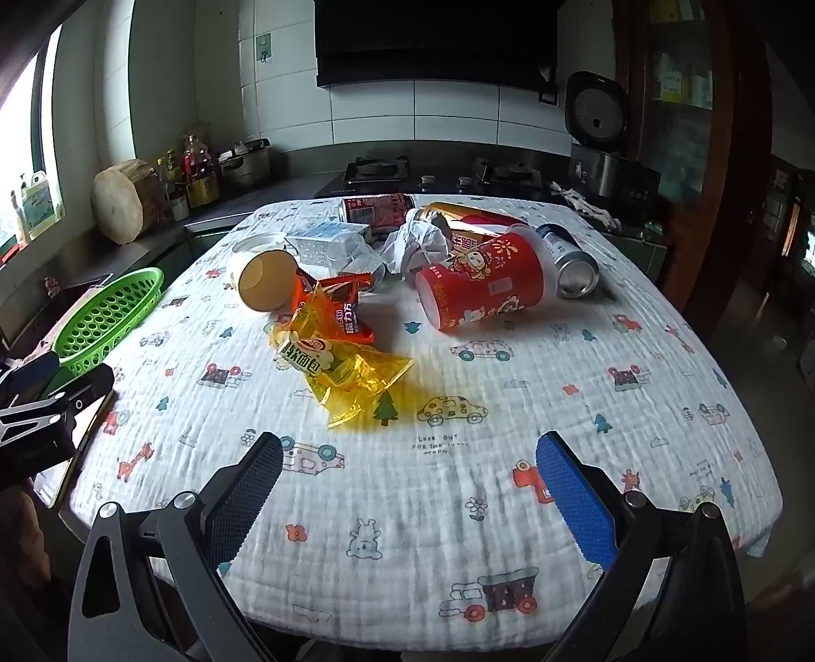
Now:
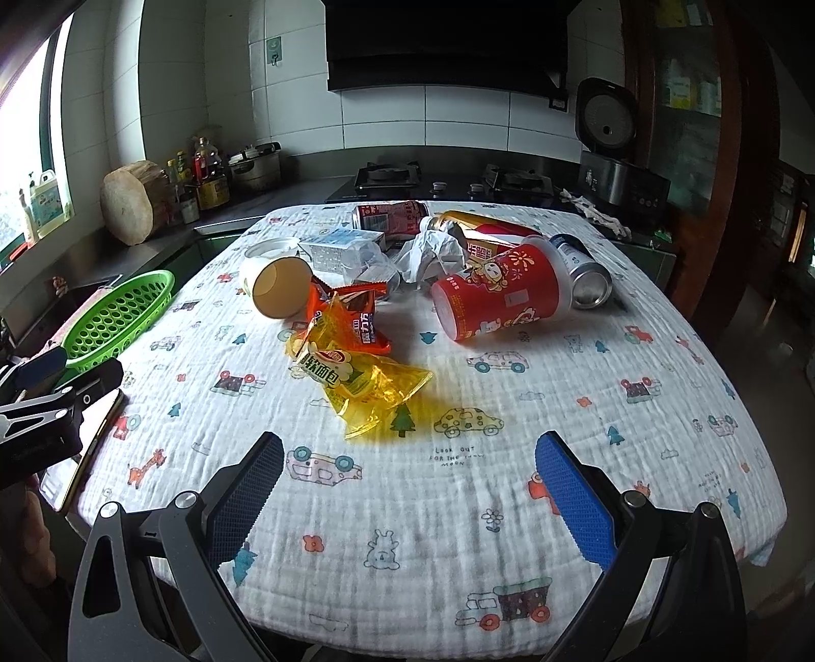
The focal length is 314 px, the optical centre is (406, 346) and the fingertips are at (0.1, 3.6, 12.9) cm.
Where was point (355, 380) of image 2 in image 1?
[337, 369]
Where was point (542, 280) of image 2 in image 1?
[526, 268]
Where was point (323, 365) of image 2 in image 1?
[304, 354]
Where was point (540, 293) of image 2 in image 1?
[524, 281]
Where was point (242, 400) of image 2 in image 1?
[228, 392]
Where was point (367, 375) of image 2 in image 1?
[350, 364]
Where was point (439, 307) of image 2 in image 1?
[423, 297]
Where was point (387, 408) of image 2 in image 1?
[369, 396]
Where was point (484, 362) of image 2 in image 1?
[468, 350]
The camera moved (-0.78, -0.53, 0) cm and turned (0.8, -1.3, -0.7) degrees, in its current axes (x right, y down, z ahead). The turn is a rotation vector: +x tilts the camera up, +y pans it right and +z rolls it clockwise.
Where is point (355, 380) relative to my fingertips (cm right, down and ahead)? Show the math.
Same point in image 1: (337, 369)
Lens distortion: too large to triangulate
Estimated depth ≈ 20.5 cm
Right of the camera = (x - centre x) · depth / focal length = (355 - 406) · 20.5 / 314 = -3.3 cm
Down from the camera = (y - centre y) · depth / focal length = (380 - 346) · 20.5 / 314 = 2.2 cm
Offset = (right, down, depth) - fingertips = (-3.3, 2.2, 20.5) - (0.1, 3.6, 12.9) = (-3.4, -1.4, 7.6) cm
If I closed now, would that point be between the fingertips? no
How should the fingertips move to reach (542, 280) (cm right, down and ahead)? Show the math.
Same point in image 1: (526, 268)
Lens distortion: small
Corrected for the turn = (526, 268) rotated by (-0.8, 1.3, 0.7) degrees = (535, 273)
Parallax in x = 535 - 542 = -7 px, too small to triangulate
Estimated depth ≈ 25.7 cm
Right of the camera ≈ 12.1 cm
Down from the camera ≈ -5.9 cm
Offset = (right, down, depth) - fingertips = (12.1, -5.9, 25.7) - (0.1, 3.6, 12.9) = (12.0, -9.5, 12.8) cm
If I closed now, would that point be between the fingertips? no
